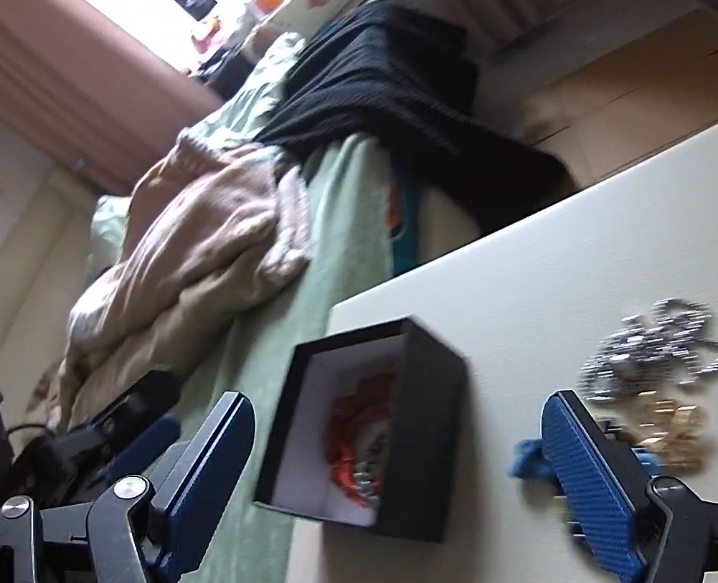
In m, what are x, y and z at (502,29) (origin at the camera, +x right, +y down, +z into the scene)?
(0.467, -0.881, 1.243)

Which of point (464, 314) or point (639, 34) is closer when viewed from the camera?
point (464, 314)

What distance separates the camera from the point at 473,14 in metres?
1.230

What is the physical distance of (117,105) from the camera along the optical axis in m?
1.665

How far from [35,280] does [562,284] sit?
95.29 inches

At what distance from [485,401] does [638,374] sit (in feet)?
0.290

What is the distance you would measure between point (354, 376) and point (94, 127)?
7.013ft

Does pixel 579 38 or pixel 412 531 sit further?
pixel 579 38

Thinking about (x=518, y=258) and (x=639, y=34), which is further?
(x=639, y=34)

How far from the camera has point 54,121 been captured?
1722 millimetres

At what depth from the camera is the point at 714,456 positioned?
0.130 m

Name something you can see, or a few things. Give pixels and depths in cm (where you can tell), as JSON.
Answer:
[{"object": "silver chain", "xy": [655, 348]}, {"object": "box", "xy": [432, 434], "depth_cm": 21.8}]

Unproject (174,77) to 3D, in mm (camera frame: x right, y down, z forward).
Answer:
(-794, -887, 1597)

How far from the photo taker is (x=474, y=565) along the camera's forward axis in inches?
7.30

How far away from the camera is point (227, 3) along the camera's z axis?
1999 mm

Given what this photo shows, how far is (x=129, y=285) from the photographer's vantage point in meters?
0.624

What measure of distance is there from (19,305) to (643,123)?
2579 millimetres

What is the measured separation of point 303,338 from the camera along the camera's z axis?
0.421 meters
